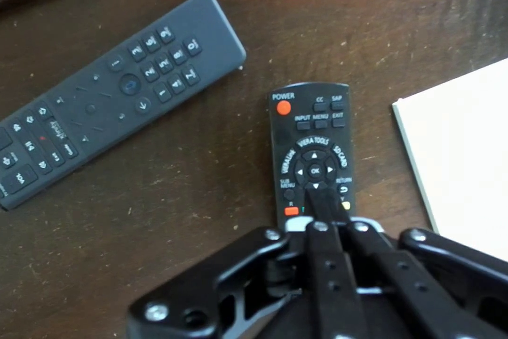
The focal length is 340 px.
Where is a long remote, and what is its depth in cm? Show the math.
Pixel: (154, 71)
Opposite edges: (84, 67), (127, 136)
Span in the image = sqrt((127 - 84)^2 + (136 - 67)^2) = 81 px
Physical span ≈ 4.5 cm
Depth = focal length * physical span / span in the image = 340 * 4.5 / 81 = 18.9 cm
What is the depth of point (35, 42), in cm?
21.1
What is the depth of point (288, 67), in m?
0.223
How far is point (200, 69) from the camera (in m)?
0.194
